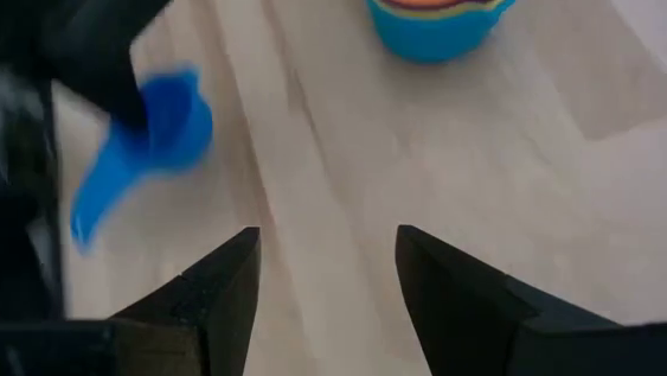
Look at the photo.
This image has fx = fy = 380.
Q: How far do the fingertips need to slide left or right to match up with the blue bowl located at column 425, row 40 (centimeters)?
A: right 6.7
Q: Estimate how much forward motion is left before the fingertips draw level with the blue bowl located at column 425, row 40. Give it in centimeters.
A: 13.5
